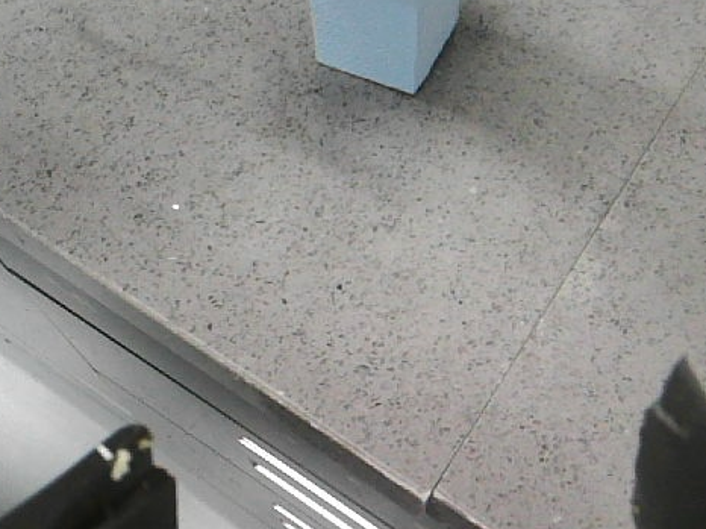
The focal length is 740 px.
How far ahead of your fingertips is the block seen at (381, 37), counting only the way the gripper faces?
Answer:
Something like 29.2 centimetres.
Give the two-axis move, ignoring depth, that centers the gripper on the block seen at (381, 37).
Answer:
0.7 centimetres to the left and 4.8 centimetres up, then it's aligned.
